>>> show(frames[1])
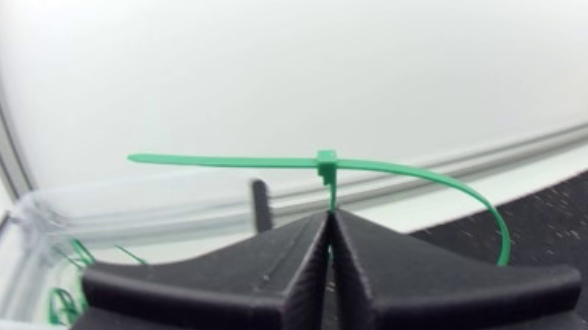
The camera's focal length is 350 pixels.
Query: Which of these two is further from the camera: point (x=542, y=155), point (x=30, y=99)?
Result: Point (x=542, y=155)
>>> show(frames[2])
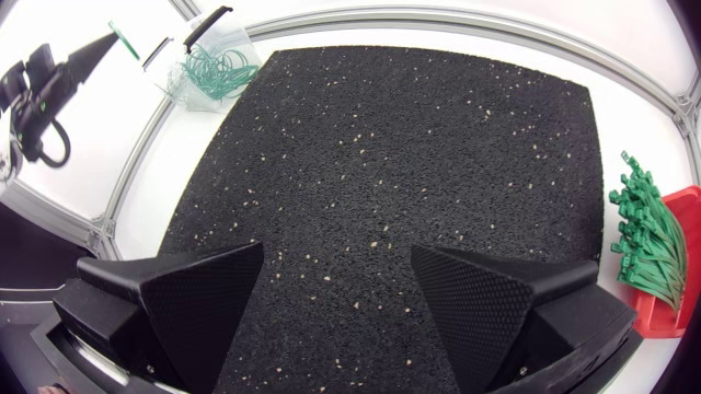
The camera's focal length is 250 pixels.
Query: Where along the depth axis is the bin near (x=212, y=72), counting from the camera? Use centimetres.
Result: Approx. 39.7 cm
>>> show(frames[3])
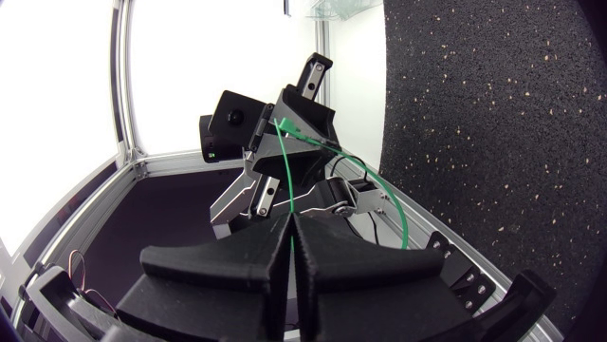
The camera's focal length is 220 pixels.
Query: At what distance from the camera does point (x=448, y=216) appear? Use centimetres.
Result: Approx. 29.1 cm
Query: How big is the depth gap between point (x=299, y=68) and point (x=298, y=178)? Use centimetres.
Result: Approx. 57.1 cm
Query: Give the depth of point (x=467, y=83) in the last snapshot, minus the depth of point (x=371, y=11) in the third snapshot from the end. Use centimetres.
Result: -19.8 cm
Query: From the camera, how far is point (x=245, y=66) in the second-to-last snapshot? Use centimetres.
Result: Approx. 44.8 cm
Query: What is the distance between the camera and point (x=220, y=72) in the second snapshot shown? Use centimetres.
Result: Approx. 41.8 cm
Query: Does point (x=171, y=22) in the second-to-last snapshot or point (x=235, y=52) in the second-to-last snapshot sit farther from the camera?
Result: Point (x=171, y=22) in the second-to-last snapshot
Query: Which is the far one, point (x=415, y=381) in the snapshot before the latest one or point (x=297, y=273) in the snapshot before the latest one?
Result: Point (x=297, y=273) in the snapshot before the latest one
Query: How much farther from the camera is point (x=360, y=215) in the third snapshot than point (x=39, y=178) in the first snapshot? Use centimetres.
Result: 16.4 cm
